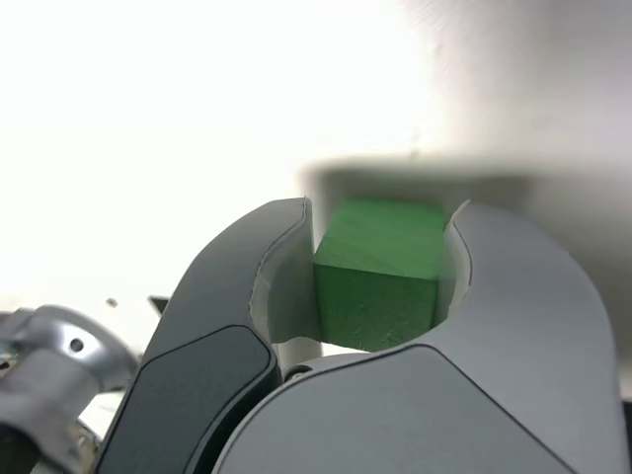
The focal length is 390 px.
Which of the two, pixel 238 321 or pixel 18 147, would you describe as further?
pixel 18 147

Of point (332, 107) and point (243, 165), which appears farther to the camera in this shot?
point (243, 165)

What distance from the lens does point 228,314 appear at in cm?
7.8

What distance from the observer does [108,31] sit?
146mm

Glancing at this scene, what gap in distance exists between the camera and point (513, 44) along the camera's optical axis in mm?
108

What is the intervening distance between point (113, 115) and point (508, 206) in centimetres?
16.8

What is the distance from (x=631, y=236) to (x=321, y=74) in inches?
4.71

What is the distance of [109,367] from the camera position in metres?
0.316

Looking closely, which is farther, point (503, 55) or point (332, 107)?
point (332, 107)

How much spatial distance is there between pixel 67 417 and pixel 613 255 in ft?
1.188

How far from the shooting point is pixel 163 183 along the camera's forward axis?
0.613 ft

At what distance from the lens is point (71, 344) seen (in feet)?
0.994

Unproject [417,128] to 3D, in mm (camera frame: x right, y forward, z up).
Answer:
(36, 132, 37)

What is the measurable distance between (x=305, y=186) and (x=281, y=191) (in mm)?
12

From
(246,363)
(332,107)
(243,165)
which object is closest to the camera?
(246,363)

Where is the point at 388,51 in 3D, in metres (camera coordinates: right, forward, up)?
(0.024, 0.120, 0.058)

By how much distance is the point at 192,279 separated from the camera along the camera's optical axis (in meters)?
0.089

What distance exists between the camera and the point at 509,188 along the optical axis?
13.4 cm

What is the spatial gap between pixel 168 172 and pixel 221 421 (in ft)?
0.478

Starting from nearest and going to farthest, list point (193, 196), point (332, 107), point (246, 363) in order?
1. point (246, 363)
2. point (332, 107)
3. point (193, 196)

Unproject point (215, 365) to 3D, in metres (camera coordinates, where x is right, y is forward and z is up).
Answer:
(-0.017, 0.068, -0.023)

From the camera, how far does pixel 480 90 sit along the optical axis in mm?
118

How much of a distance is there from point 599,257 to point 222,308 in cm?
13.7
